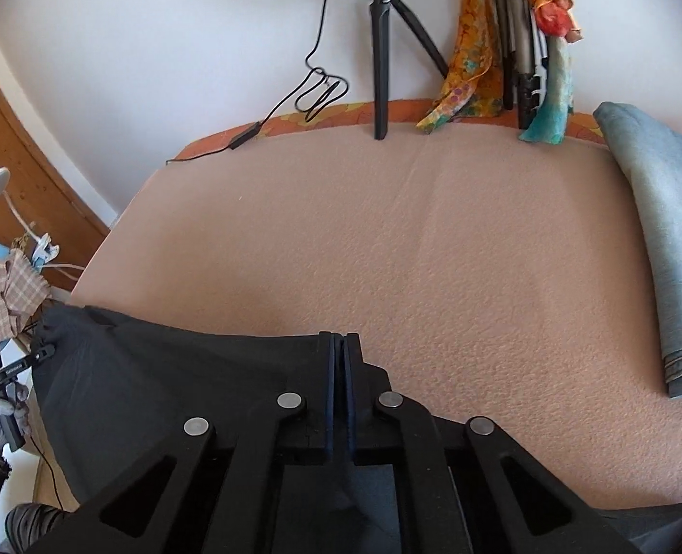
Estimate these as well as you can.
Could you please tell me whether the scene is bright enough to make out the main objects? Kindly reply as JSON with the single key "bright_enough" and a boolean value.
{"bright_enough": true}
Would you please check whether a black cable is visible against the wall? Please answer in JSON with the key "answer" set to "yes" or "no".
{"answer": "yes"}
Now find how far the pants at 177,376 is from the spot at 346,134.
12 in
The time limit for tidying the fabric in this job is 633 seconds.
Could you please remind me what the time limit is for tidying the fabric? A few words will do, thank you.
633 seconds
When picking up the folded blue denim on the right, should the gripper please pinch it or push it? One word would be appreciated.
Pinch
